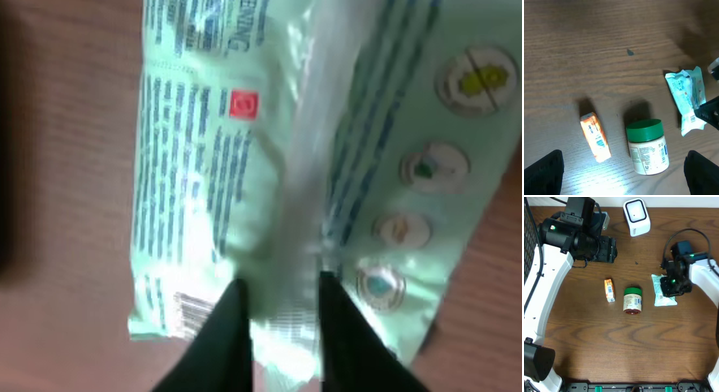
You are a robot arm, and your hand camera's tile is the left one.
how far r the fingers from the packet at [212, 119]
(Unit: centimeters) ~5 centimeters
